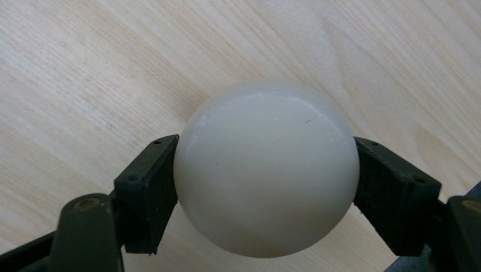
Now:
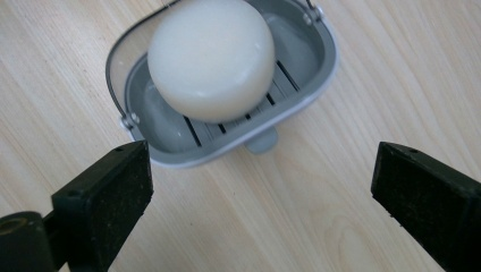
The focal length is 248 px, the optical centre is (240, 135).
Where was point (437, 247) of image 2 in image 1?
on the gripper
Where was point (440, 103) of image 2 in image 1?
out of view
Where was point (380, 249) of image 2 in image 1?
out of view
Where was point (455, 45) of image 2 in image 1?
out of view
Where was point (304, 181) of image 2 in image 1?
out of view
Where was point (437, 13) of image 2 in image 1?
out of view
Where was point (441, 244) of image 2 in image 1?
on the gripper
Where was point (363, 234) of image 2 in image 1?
out of view
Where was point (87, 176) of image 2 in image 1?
on the gripper
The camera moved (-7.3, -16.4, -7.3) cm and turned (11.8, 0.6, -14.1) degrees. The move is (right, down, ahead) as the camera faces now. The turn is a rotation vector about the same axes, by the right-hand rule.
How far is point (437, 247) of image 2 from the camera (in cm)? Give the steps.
In image 1: it moves with the camera, so can't triangulate
Estimated depth: about 6.9 cm
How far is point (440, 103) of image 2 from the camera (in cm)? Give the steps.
In image 1: out of view, so can't triangulate
Estimated depth: about 20.1 cm
